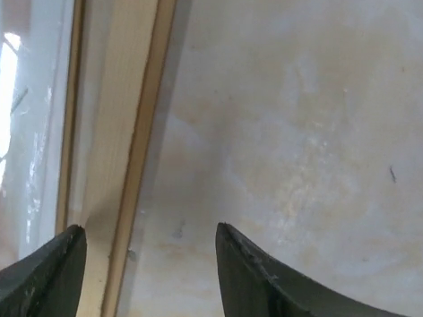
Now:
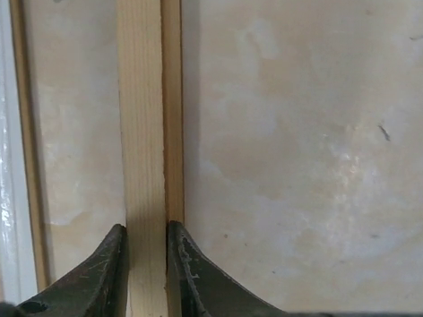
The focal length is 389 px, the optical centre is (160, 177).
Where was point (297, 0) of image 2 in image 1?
[345, 46]
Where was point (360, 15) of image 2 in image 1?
[396, 71]
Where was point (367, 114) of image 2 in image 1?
[382, 156]
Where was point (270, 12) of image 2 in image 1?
[319, 52]
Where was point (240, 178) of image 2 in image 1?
[262, 194]
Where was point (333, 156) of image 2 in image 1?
[346, 188]
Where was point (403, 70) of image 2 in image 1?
[420, 124]
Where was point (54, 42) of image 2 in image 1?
[112, 41]
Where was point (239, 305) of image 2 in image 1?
on the gripper
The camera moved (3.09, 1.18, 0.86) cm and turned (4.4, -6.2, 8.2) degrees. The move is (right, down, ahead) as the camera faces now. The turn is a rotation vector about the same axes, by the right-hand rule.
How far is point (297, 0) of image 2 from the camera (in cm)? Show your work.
In image 1: (345, 46)
Lens distortion: small
With the camera's turn undone = (345, 46) rotated by (-4.4, 6.2, -8.2) degrees = (374, 43)
Parallax in x = 374 − 297 = 77 px
Pixels from centre = 374 − 160 = 214 px
Depth = (focal length × move right − pixels from centre × move ahead) / parallax = (389 × 3.09 − 214 × 0.86) / 77 = (1202.01 − 184.04) / 77 = 1017.97 / 77 = 13.2 cm
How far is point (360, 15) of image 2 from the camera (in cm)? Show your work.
In image 1: (396, 71)
Lens distortion: small
With the camera's turn undone = (396, 71) rotated by (-4.4, 6.2, -8.2) degrees = (435, 59)
Parallax in x = 435 − 360 = 75 px
Pixels from centre = 435 − 160 = 275 px
Depth = (focal length × move right − pixels from centre × move ahead) / parallax = (389 × 3.09 − 275 × 0.86) / 75 = (1202.01 − 236.5) / 75 = 965.51 / 75 = 12.9 cm
